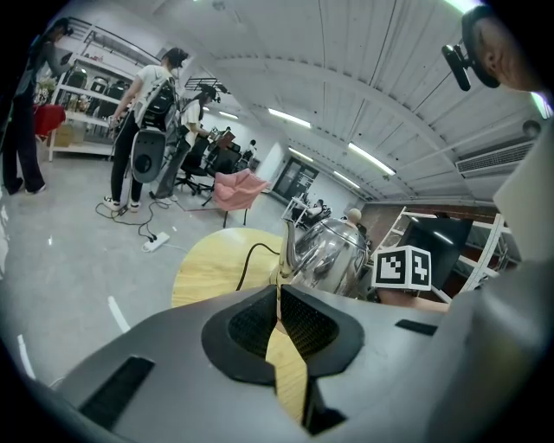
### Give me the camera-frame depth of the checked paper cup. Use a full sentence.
I don't see any checked paper cup in this image.

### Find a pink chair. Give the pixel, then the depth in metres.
(238, 189), 1.74 meters

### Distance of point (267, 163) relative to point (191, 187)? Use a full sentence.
The Euclidean distance from point (191, 187) to point (267, 163) measures 3.27 meters.

